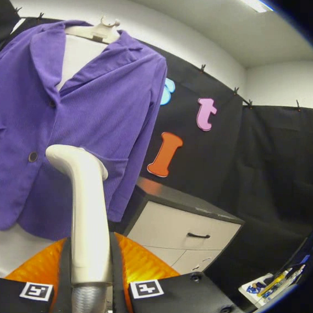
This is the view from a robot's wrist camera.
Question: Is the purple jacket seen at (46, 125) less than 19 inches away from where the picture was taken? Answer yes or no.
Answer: Yes

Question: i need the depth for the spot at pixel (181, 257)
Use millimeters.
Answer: 629 millimeters

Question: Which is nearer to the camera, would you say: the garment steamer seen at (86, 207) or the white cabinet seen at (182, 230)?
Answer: The garment steamer

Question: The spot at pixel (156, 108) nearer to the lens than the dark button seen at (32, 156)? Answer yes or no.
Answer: No

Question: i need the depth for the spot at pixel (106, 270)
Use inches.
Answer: 3 inches

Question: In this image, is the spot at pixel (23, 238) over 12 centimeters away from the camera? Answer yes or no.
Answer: Yes

